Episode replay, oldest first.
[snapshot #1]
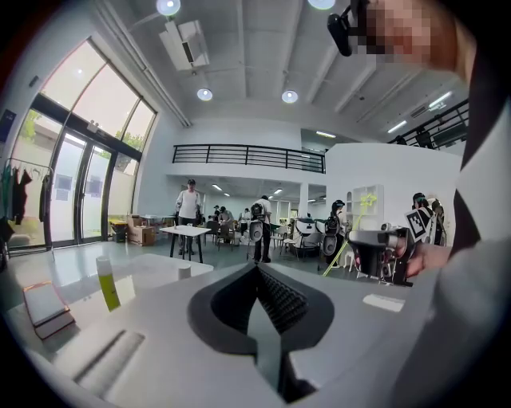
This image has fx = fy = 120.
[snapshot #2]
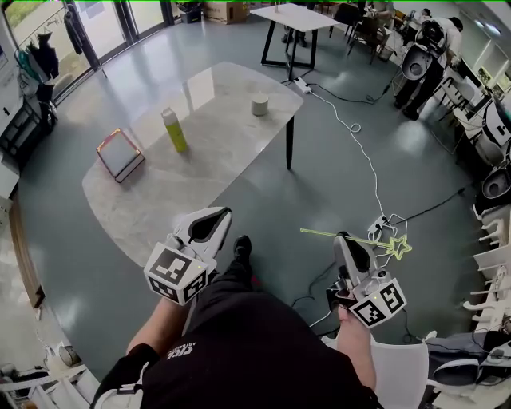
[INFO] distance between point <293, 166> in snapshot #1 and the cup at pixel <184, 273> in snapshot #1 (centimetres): 460
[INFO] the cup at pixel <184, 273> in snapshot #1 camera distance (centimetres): 56
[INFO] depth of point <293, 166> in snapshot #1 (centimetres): 435
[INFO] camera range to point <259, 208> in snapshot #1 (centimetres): 250
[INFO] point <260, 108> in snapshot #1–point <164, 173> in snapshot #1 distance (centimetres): 462
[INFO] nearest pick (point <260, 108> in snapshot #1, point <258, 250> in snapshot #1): point <258, 250> in snapshot #1
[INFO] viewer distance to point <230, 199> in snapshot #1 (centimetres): 696
